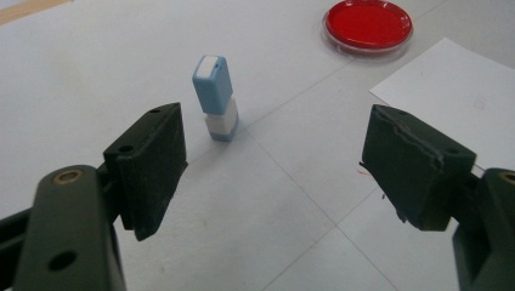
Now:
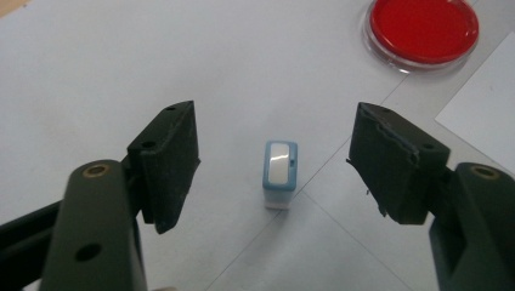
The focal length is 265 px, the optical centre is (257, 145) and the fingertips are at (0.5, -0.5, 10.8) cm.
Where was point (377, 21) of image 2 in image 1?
[330, 21]
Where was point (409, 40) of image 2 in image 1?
[356, 32]
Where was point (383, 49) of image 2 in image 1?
[333, 38]
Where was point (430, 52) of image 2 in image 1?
[373, 40]
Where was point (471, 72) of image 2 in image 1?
[406, 62]
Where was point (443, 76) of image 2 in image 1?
[383, 63]
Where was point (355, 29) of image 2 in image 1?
[315, 29]
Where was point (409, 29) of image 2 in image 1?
[357, 26]
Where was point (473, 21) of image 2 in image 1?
[406, 19]
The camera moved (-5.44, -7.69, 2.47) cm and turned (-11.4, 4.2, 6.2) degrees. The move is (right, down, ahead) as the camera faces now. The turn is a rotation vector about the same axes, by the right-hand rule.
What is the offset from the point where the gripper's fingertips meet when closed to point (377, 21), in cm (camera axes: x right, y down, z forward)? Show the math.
Match in image 1: (330, 21)
Lens distortion: small
Without the rotation = (330, 21) rotated by (11.4, -4.2, -6.2) degrees = (299, -55)
Shift in x = 299 - 377 = -78 px
Pixels from centre = 299 - 257 = 42 px
Depth = (focal length * move right - pixels from centre * move ahead) / shift = (265 * (-5.44) - 42 * 2.47) / (-78) = (-1441.6 - 103.74) / (-78) = -1545.34 / (-78) = 19.8 cm
Right of the camera ~ 9.0 cm
Down from the camera ~ -9.4 cm
From the fingertips = (right, down, depth) - fingertips = (9.0, -9.4, 19.8) - (0.5, -0.5, 10.8) = (8.5, -8.9, 9.0) cm
Is that point where the fingertips would close? no
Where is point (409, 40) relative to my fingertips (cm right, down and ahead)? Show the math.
Match in image 1: (356, 32)
Lens distortion: small
Without the rotation = (356, 32) rotated by (11.4, -4.2, -6.2) degrees = (328, -44)
Shift in y = -44 - 40 = -84 px
Pixels from centre = -44 - 145 = -189 px
Depth = (focal length * move down - pixels from centre * move ahead) / shift = (265 * (-7.69) - (-189) * 2.47) / (-84) = (-2037.85 - (-466.83)) / (-84) = -1571.02 / (-84) = 18.7 cm
Right of the camera ~ 10.9 cm
Down from the camera ~ -7.5 cm
From the fingertips = (right, down, depth) - fingertips = (10.9, -7.5, 18.7) - (0.5, -0.5, 10.8) = (10.4, -7.0, 7.9) cm
Is that point where the fingertips would close? no
